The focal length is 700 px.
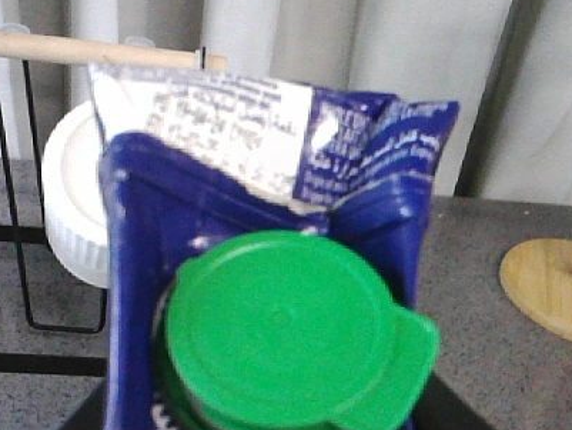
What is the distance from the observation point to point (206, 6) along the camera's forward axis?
54.6 centimetres

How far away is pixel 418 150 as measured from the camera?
94mm

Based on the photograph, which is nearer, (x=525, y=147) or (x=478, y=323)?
(x=478, y=323)

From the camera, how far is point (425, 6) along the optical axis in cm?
55.4

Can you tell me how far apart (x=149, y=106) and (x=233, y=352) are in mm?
36

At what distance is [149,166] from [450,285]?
1.542ft

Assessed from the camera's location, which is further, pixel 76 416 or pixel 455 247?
pixel 455 247

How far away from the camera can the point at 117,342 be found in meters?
0.082

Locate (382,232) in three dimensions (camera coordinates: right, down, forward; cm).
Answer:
(1.3, 0.2, 9.2)

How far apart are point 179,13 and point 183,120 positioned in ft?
1.573

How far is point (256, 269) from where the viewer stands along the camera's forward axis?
8.6cm

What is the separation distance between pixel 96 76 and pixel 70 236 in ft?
0.693

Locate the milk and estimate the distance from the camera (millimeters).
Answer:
[270, 337], 83 millimeters

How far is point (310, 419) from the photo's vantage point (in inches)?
3.13

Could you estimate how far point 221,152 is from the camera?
0.314ft

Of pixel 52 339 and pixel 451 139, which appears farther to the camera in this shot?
pixel 451 139

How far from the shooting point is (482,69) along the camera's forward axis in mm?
573

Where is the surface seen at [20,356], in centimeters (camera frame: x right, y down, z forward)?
(-15.3, 8.1, 40.4)
